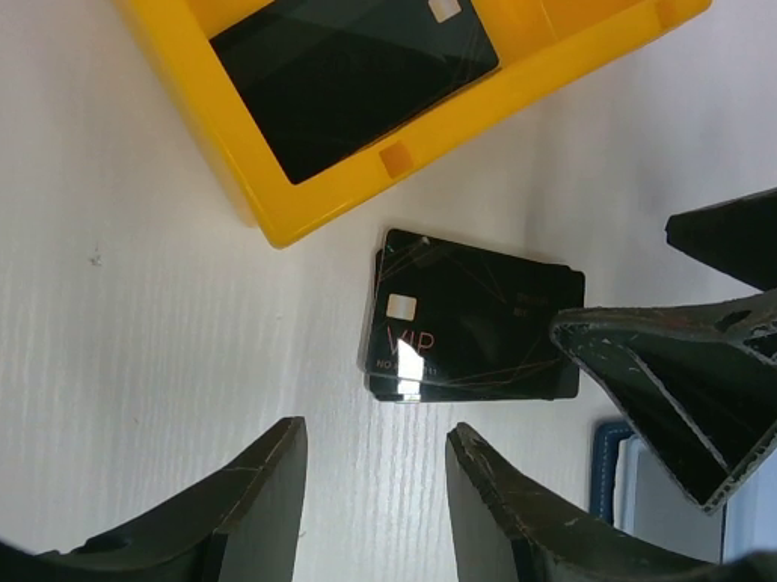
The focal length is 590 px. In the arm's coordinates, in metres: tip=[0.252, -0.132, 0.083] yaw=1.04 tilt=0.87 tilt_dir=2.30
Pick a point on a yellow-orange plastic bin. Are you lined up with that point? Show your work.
Yellow-orange plastic bin: at (530, 71)
Going straight down, the gripper lands at: (310, 405)
Error right in the picture ≈ 0.037 m
Error up in the picture ≈ 0.090 m
Picture right, in the arm's axes = (cos(yaw), sin(yaw)) = (cos(1.04), sin(1.04)) = (0.506, 0.862)
Picture up, in the arm's axes = (-sin(yaw), cos(yaw)) = (-0.862, 0.506)
Move = error right × picture right + error up × picture up = 0.037 × (0.506, 0.862) + 0.090 × (-0.862, 0.506) = (-0.059, 0.077) m
Goal = tip + move = (0.252, -0.132) + (-0.059, 0.077) = (0.193, -0.055) m
Distance to move = √((-0.059)² + 0.077²) = 0.097 m
Lined up (within 0.02 m)? 0.097 ≥ 0.02, so no
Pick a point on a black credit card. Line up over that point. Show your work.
Black credit card: at (328, 74)
Going straight down, the gripper lands at: (310, 405)
Error right in the picture ≈ 0.005 m
Error up in the picture ≈ 0.114 m
Picture right, in the arm's axes = (cos(yaw), sin(yaw)) = (cos(1.04), sin(1.04)) = (0.506, 0.862)
Picture up, in the arm's axes = (-sin(yaw), cos(yaw)) = (-0.862, 0.506)
Move = error right × picture right + error up × picture up = 0.005 × (0.506, 0.862) + 0.114 × (-0.862, 0.506) = (-0.096, 0.062) m
Goal = tip + move = (0.252, -0.132) + (-0.096, 0.062) = (0.156, -0.070) m
Distance to move = √((-0.096)² + 0.062²) = 0.114 m
Lined up before moving (within 0.02 m)? 0.114 ≥ 0.02, so no
